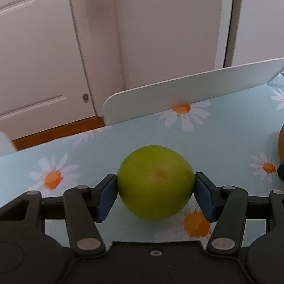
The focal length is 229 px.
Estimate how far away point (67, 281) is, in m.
0.04
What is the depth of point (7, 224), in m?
0.06
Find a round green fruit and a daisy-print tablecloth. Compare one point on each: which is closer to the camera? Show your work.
Round green fruit: pixel (156, 180), depth ~ 12.7 cm
Daisy-print tablecloth: pixel (220, 128), depth ~ 23.2 cm
Depths: 12.7 < 23.2
Closer to the camera: round green fruit
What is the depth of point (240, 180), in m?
0.19
